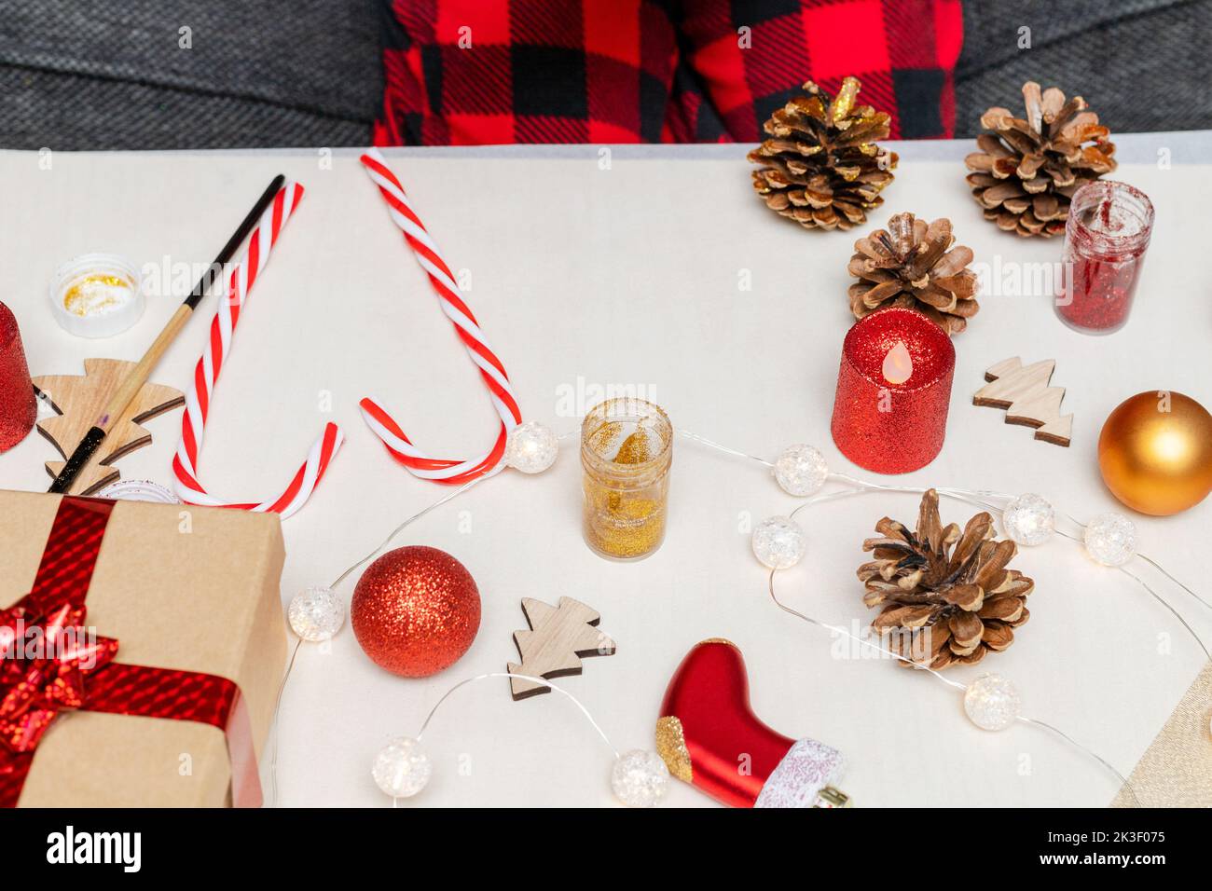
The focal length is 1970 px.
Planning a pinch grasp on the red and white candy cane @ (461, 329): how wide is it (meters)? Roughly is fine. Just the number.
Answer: 0.06
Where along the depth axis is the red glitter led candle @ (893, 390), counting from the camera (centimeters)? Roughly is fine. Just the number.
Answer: 75
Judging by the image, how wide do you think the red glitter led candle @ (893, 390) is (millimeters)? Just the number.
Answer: 44
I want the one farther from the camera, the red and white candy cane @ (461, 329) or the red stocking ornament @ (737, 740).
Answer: red and white candy cane
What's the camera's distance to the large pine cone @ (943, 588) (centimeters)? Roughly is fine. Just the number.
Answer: 70
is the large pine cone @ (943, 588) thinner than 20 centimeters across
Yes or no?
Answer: Yes.
